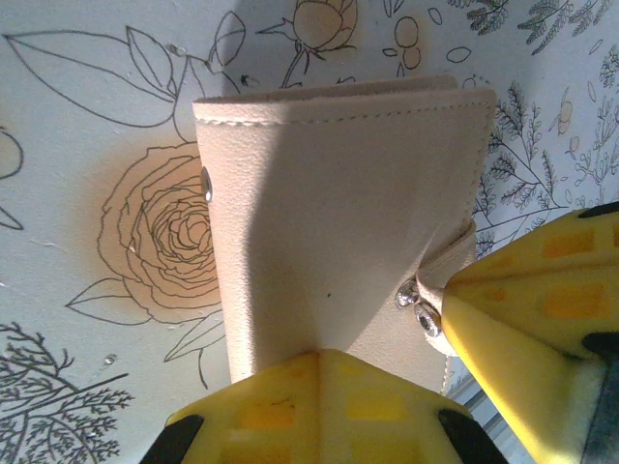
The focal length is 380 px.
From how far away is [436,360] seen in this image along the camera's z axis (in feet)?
0.39

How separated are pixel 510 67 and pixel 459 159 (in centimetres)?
6.0

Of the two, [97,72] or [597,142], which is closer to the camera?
[97,72]

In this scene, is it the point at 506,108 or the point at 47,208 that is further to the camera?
the point at 506,108

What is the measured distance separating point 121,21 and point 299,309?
0.06 metres

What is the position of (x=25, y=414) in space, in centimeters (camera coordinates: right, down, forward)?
(-5.6, 3.6, 7.3)

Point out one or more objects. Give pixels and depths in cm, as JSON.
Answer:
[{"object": "strap", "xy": [447, 263], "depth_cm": 10.4}]

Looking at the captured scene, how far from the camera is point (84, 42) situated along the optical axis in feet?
0.20

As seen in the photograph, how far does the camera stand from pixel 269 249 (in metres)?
0.07

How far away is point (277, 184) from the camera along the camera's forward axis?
0.07 metres

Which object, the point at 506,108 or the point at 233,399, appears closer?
the point at 233,399

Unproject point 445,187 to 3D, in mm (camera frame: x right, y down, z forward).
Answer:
(33, -11, 94)

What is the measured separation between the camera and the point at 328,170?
0.237ft

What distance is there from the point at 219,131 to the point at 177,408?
0.07 metres

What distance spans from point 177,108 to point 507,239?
141 millimetres

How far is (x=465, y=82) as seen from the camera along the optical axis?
0.12m

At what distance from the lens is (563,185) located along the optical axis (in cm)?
17.5

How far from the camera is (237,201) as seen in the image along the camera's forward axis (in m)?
0.07
